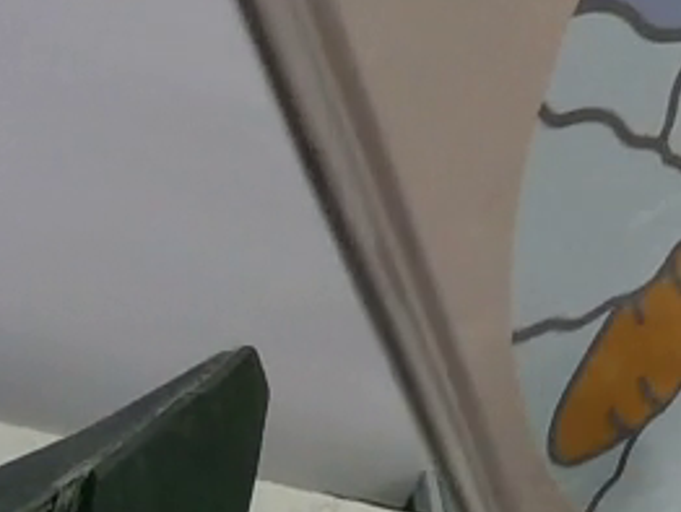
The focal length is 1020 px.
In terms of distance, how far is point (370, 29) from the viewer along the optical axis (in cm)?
10.3

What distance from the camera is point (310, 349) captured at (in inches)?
34.13

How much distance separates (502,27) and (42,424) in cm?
78.4

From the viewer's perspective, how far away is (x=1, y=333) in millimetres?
841

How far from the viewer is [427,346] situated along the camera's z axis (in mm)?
128

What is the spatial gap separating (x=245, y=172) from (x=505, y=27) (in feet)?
2.25

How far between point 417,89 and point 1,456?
2.414ft

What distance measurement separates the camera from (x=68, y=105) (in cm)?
75.8

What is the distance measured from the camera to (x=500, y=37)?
110 mm

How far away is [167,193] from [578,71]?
69.4cm

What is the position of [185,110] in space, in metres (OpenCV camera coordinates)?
(-0.108, -0.105, 0.765)

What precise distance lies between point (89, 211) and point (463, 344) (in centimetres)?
69.8

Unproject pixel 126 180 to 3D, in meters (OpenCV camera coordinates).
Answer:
(-0.153, -0.056, 0.787)

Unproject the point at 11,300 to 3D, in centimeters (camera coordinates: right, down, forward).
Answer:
(-24.3, 3.3, 82.8)

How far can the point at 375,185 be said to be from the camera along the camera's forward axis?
0.11 metres

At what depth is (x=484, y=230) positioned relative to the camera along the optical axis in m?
0.12

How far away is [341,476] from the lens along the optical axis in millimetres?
932

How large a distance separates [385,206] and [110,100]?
26.43 inches
